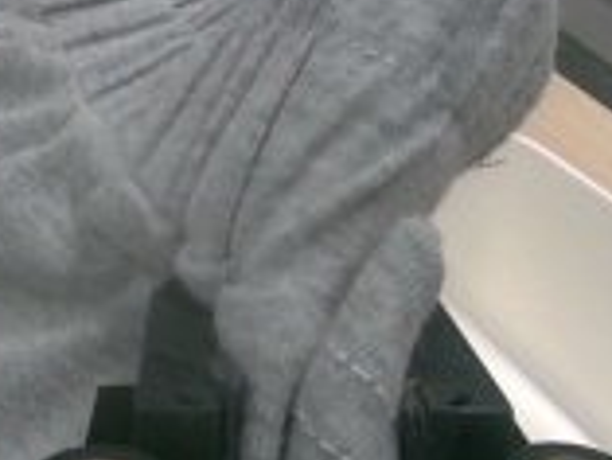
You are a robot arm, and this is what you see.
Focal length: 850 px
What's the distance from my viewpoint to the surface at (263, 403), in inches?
It's 3.3 inches away.
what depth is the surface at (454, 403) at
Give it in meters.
0.080 meters, roughly.
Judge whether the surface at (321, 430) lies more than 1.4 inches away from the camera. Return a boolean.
true
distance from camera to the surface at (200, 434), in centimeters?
Roughly 7.6 centimeters.
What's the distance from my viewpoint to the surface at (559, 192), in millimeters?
Around 372 millimeters.
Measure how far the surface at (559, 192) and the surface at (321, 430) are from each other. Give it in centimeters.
Approximately 30.9 centimeters.
